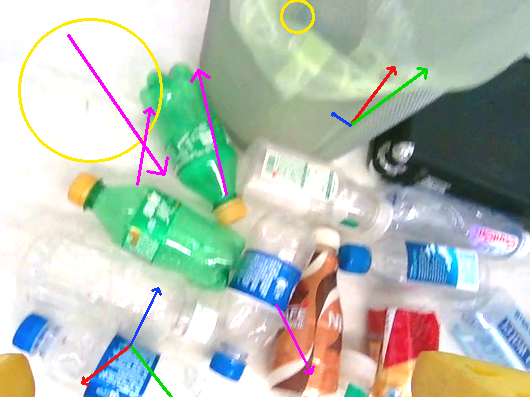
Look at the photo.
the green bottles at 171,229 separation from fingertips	230 millimetres.
